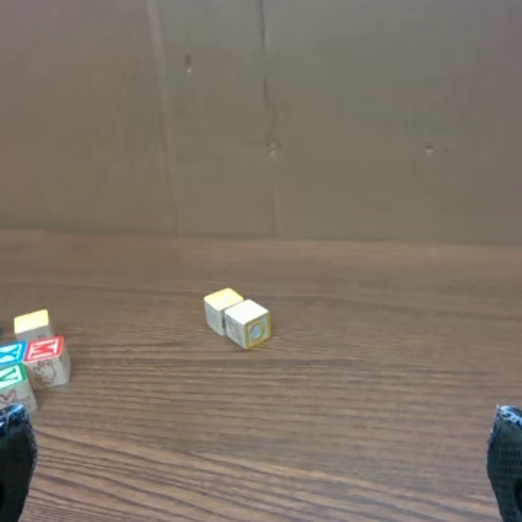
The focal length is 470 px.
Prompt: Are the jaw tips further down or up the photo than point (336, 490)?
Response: Up.

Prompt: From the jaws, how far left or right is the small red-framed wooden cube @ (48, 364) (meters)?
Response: 0.177 meters to the left.

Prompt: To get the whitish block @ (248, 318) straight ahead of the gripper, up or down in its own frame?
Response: Down.

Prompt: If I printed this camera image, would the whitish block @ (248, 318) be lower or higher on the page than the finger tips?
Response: Higher.

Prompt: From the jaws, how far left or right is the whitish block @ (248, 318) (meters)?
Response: 0.011 meters to the left.

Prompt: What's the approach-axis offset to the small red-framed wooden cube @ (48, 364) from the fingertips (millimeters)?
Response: 246 millimeters.

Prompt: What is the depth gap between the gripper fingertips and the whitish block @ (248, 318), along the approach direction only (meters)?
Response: 0.287 meters.

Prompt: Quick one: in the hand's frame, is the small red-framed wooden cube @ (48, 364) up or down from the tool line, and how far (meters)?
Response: 0.171 meters down.

